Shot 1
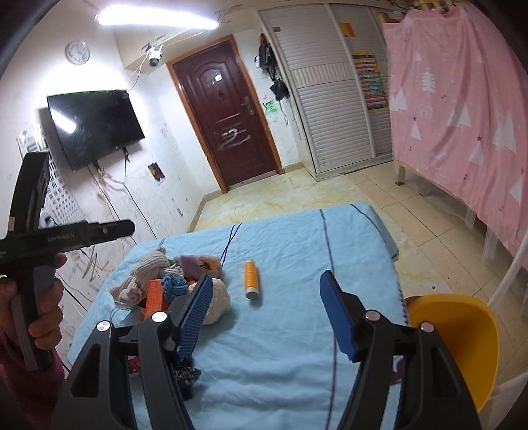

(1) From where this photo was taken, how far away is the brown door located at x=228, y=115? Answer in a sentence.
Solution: The distance from the camera to the brown door located at x=228, y=115 is 2.25 meters.
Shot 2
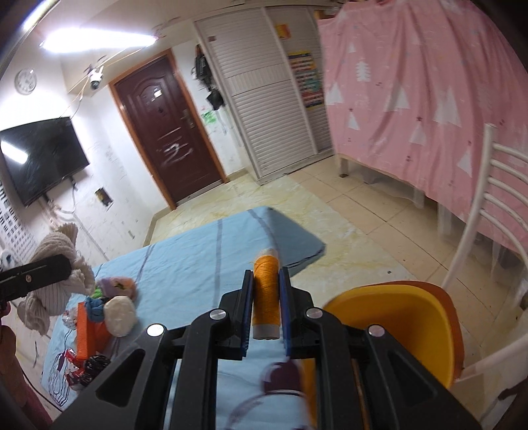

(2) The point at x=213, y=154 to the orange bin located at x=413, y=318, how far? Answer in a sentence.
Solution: From the point at x=213, y=154 to the orange bin located at x=413, y=318 it is 2.59 meters.
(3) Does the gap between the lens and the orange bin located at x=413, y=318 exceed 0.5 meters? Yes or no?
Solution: no
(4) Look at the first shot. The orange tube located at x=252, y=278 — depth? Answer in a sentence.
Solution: Along the camera's viewing axis, the orange tube located at x=252, y=278 is 0.25 meters out.
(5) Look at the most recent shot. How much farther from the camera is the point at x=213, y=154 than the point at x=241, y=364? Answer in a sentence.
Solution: The offset in depth of the point at x=213, y=154 relative to the point at x=241, y=364 is 2.28 meters.
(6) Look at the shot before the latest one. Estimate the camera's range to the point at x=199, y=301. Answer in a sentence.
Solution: The photo places the point at x=199, y=301 at a depth of 0.09 meters.
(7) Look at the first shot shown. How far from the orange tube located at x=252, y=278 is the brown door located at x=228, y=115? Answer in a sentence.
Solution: The distance from the brown door located at x=228, y=115 to the orange tube located at x=252, y=278 is 2.51 meters.
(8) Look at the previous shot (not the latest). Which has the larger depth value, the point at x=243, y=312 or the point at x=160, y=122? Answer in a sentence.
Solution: Of the point at x=243, y=312 and the point at x=160, y=122, the one with the larger depth is the point at x=160, y=122.
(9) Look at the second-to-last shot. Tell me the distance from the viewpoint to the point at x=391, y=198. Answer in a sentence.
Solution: Seen from the camera, the point at x=391, y=198 lies at a depth of 1.48 meters.
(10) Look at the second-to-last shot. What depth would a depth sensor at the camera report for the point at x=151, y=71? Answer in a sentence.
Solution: The point at x=151, y=71 has a depth from the camera of 1.71 meters.
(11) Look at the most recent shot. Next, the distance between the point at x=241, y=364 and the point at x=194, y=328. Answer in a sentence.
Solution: The point at x=194, y=328 lies at a distance from the point at x=241, y=364 of about 0.11 meters.
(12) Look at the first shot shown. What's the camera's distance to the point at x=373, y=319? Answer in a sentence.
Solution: Looking through the camera, the point at x=373, y=319 is about 0.07 meters away.
